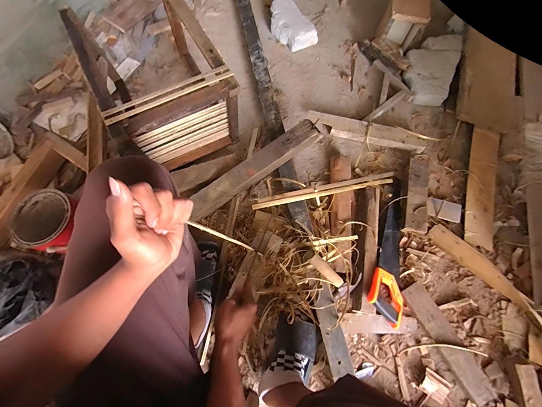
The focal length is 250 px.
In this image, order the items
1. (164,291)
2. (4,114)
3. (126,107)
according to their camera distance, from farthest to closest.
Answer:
(4,114) > (126,107) > (164,291)

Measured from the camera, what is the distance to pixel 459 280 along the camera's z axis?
2.418ft

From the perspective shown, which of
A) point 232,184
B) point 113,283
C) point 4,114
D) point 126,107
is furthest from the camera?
point 4,114

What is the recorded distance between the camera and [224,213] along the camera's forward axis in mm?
775

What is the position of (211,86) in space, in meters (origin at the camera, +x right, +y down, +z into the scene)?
(-0.139, -0.273, 0.576)

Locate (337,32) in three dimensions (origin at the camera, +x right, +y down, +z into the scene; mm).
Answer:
(270, -694, 1004)

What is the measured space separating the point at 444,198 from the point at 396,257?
25.6 centimetres

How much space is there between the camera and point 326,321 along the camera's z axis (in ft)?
2.100

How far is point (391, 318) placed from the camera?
0.678 meters

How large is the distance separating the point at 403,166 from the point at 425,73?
1.154 feet

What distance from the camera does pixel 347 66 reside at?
3.134 feet

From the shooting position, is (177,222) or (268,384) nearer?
(177,222)

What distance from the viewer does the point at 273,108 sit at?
2.749 feet

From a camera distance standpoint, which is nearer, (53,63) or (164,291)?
(164,291)

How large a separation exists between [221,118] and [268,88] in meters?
0.243

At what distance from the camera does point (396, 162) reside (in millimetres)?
837

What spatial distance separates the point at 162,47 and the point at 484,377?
1.484 m

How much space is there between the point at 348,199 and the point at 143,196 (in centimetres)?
63.7

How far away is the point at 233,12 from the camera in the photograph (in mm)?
1009

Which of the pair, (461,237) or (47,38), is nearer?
(461,237)

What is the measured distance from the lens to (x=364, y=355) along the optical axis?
678mm

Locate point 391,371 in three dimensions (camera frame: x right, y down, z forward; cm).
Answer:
(32.6, 45.5, 66.9)

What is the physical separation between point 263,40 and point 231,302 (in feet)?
3.196
